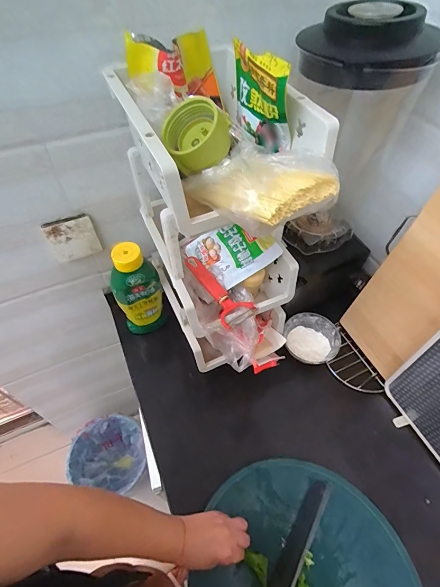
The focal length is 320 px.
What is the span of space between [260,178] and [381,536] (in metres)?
0.587

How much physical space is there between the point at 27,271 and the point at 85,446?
0.728 m

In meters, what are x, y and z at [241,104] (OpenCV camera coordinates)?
(0.029, -0.249, 0.430)

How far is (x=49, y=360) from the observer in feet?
2.883

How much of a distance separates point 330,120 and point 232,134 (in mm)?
120

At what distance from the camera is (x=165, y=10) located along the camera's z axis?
436mm

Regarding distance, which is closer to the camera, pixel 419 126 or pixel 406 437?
pixel 419 126

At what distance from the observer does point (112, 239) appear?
66.4cm

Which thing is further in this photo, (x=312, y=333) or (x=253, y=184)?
(x=312, y=333)

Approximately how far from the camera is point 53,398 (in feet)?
3.307

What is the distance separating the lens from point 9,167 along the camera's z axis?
0.484m

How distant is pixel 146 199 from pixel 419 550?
746 mm

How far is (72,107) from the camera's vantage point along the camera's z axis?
0.465m

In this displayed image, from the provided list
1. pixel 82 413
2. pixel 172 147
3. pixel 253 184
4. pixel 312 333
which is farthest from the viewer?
pixel 82 413

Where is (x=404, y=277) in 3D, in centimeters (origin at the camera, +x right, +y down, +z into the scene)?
(33.9, -2.9, 59.7)

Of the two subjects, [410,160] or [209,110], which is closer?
[209,110]

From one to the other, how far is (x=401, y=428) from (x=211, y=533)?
411 millimetres

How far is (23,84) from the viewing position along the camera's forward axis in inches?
18.89

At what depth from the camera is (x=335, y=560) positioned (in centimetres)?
51.0

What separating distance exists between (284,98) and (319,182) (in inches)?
4.11

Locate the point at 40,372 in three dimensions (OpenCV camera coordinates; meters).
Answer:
(-0.494, 0.218, 0.894)

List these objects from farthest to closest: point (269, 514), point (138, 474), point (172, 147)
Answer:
point (138, 474) > point (269, 514) > point (172, 147)

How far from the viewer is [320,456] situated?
0.637 m
